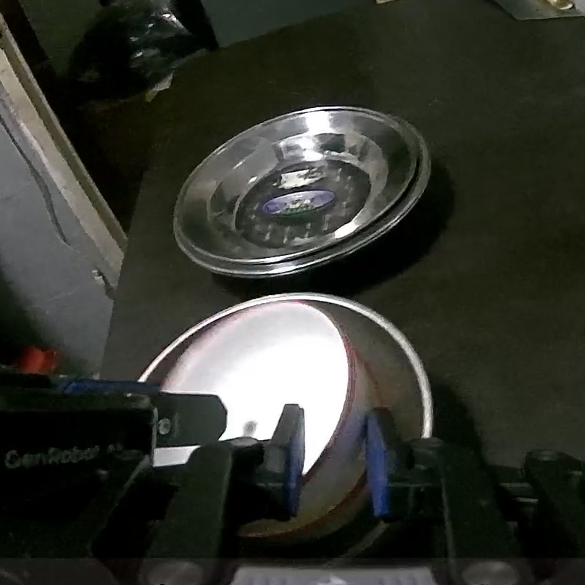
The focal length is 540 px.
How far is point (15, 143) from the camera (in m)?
0.934
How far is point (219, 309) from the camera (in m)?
0.326
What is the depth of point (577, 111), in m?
0.379
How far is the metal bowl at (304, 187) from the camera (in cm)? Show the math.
Actual span ≈ 16.8 cm
Edge pixels: (174, 230), (426, 150)
Apparent span = sqrt((426 - 174)^2 + (230 - 150)^2) = 264 px
Distance from the camera = focal length * actual span / apparent span = 540 * 16.8 / 264 = 34.4 cm
